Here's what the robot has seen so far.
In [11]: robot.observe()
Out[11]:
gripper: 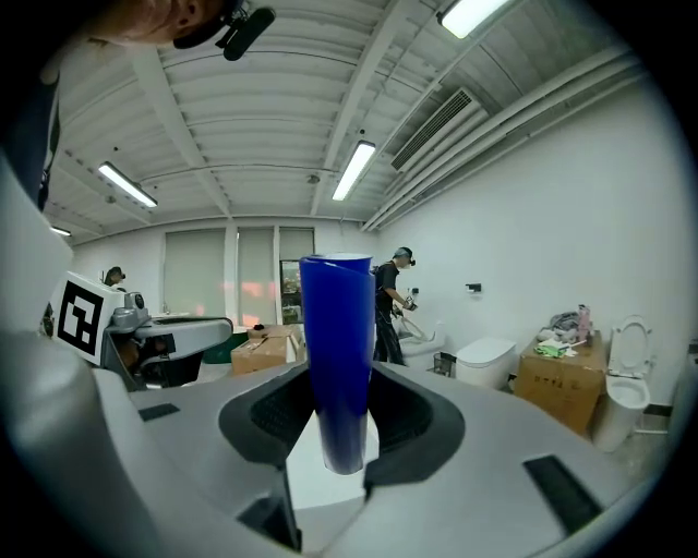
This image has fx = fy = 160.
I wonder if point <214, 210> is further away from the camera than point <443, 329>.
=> yes
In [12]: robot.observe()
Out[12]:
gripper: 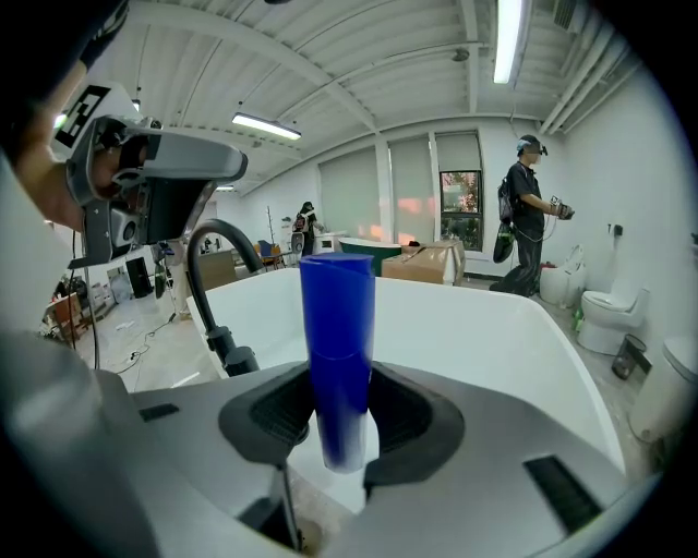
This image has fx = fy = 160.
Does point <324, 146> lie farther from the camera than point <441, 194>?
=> yes
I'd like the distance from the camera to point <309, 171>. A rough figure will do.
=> 3.5m
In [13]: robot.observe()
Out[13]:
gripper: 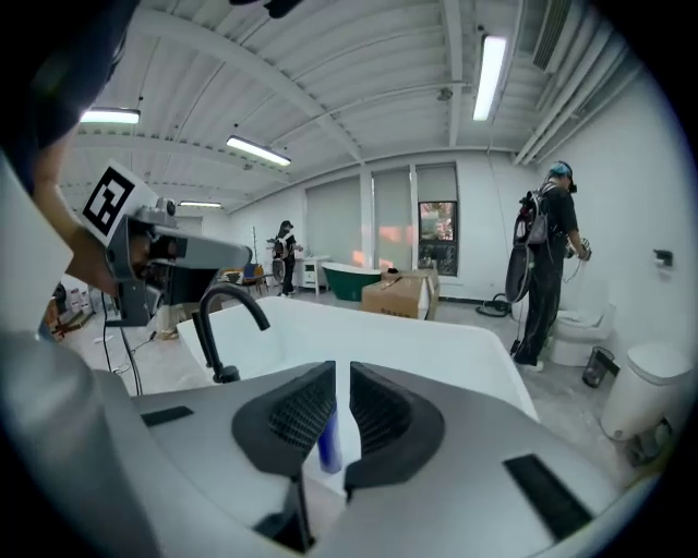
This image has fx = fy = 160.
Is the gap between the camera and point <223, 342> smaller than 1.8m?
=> yes
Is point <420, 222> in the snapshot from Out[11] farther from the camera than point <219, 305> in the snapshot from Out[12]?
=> yes
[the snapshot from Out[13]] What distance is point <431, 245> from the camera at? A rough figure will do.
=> 2.9m
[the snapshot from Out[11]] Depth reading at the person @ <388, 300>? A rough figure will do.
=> 1.9m
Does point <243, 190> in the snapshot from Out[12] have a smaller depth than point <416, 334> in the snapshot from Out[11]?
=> no
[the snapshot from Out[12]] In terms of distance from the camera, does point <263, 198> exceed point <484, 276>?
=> yes
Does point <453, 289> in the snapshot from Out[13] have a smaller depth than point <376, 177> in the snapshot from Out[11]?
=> no
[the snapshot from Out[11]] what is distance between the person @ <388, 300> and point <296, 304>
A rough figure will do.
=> 2.2m
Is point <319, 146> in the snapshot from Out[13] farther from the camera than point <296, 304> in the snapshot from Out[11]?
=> no
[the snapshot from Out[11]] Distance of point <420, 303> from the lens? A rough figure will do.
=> 2.7m
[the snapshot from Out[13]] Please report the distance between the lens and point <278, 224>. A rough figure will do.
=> 4.2m
